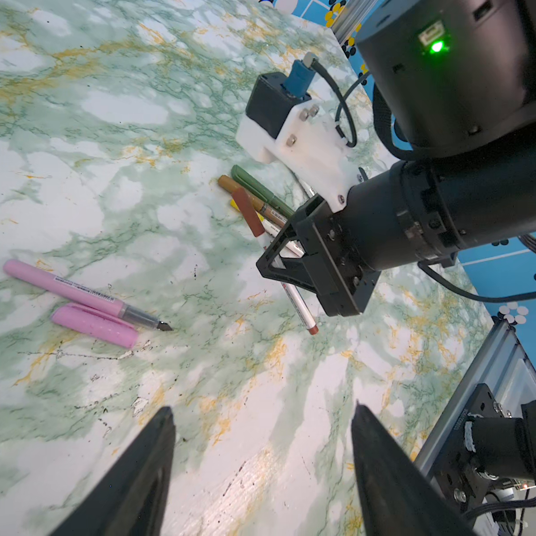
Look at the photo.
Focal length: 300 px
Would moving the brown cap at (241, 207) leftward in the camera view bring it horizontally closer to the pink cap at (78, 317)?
yes
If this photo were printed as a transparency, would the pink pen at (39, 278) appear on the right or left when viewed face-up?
left
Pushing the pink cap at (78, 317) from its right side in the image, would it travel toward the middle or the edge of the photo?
the edge
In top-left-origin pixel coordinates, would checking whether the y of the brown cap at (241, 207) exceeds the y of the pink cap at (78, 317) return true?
no
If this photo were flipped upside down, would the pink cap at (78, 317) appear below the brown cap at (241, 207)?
no
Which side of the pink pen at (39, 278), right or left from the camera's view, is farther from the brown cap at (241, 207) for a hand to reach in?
left
